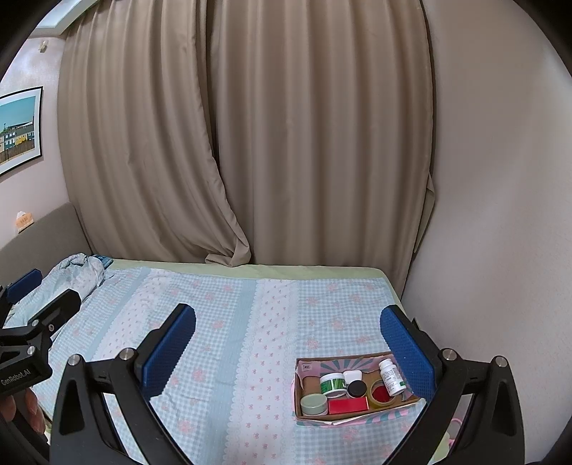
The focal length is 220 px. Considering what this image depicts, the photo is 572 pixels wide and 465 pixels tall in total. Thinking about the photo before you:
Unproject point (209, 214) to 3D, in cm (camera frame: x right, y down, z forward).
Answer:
(-33.3, -13.0, 90.2)

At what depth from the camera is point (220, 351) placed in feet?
1.98

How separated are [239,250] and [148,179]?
57.8 centimetres

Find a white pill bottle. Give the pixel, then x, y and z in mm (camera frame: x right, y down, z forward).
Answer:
(390,376), at (251, 317, 415)

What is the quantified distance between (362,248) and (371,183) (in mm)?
327

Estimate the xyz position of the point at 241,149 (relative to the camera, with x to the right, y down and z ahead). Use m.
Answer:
(-0.188, -0.390, 0.836)

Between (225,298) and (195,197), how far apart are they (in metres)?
0.44

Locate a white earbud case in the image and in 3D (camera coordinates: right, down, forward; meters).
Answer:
(353, 376), at (0.174, 0.343, 0.480)

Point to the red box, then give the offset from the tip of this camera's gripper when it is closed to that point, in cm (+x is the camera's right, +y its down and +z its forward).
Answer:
(348, 406), offset (14.4, 34.7, 27.2)

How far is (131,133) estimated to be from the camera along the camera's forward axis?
74.8cm

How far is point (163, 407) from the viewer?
0.40 metres

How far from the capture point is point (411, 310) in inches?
34.82

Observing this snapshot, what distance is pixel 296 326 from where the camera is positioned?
27.06 inches

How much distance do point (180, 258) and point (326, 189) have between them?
0.83m

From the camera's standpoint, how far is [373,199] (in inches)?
34.51

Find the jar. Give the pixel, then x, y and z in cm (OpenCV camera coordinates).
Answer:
(333, 383), at (11.2, 33.7, 44.5)

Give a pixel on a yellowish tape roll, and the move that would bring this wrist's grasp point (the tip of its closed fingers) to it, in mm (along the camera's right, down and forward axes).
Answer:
[381, 393], offset (233, 333, 284)

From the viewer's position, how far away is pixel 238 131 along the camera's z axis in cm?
79.6

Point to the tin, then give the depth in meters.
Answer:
[314, 404], 0.399 meters

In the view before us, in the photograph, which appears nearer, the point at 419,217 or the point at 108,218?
the point at 419,217

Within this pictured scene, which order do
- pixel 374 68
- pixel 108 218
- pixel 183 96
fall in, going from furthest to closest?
1. pixel 108 218
2. pixel 183 96
3. pixel 374 68

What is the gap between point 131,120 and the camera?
719 millimetres

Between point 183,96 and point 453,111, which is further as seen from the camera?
point 183,96
